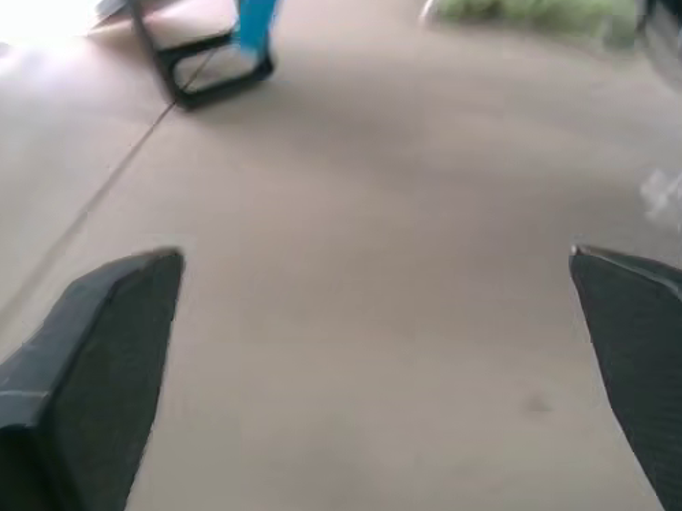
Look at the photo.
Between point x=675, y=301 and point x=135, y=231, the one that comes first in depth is point x=675, y=301.
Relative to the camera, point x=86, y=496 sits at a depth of 6.3 cm.
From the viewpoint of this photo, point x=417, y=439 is 18.9 cm away.
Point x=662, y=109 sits 40.7 cm from the camera.
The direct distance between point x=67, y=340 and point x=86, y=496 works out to 1.8 cm.
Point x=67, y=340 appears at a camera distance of 6.3 cm.
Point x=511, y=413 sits 19.8 cm from the camera.
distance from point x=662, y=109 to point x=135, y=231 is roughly 38.8 cm
